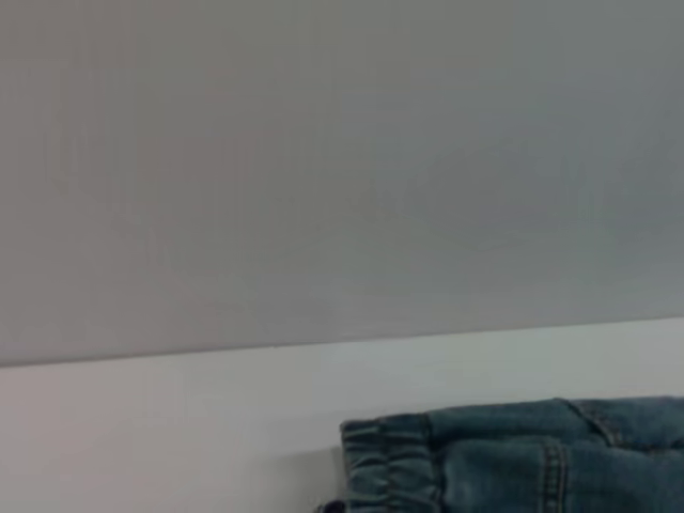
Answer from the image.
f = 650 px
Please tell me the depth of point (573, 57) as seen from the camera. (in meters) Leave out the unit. 0.323
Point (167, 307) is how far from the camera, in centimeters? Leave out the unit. 37.9
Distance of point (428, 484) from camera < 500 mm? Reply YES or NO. YES
